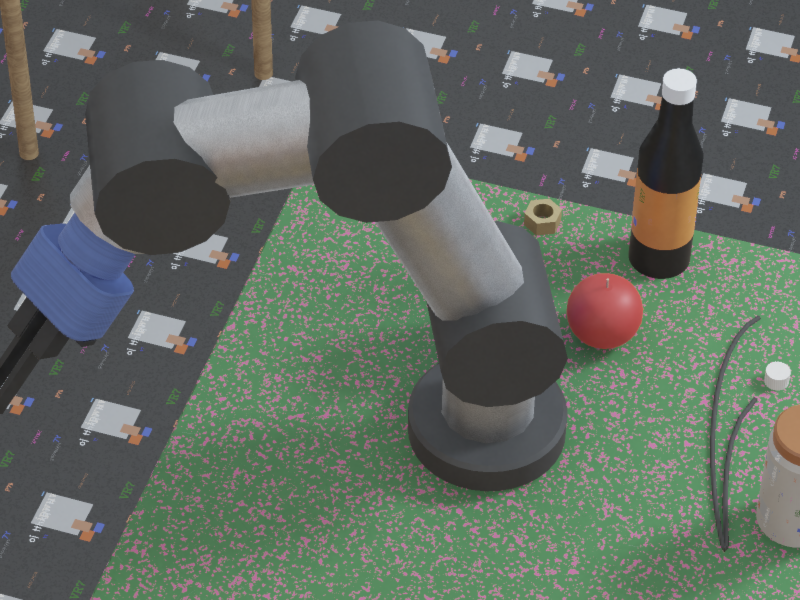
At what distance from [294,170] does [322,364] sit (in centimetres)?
39.8

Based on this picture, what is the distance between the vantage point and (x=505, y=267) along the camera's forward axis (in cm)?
224.0

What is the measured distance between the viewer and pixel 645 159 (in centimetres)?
246.9

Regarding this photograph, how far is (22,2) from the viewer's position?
4.121 m

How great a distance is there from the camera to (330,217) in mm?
2614

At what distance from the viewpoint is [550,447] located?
2.375 meters

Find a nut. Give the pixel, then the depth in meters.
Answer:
(542, 223), 2.589 meters

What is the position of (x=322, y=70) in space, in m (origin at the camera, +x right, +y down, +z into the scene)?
(-0.061, -0.181, 2.105)

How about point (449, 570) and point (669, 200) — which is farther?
point (669, 200)

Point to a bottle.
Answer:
(667, 184)

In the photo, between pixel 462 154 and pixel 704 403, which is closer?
pixel 704 403

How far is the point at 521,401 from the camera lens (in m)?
2.311

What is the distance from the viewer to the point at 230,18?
161.43 inches

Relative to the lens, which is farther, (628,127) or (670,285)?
(628,127)

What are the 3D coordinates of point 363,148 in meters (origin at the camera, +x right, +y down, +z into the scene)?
(-0.028, -0.117, 2.061)

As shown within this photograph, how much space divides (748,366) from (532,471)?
0.253 meters

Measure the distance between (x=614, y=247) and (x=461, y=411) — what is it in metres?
0.318

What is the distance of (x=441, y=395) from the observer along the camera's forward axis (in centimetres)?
241.2

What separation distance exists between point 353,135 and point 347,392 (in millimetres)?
462
